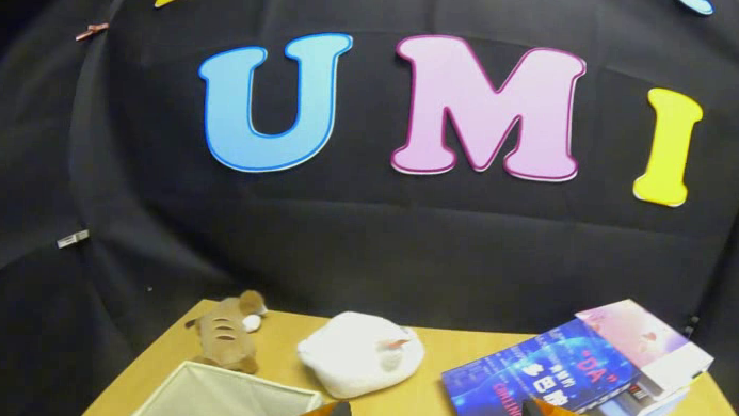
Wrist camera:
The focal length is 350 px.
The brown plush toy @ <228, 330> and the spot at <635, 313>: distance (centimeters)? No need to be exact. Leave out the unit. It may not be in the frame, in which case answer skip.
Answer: 77
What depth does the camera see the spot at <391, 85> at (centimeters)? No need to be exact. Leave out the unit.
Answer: 62
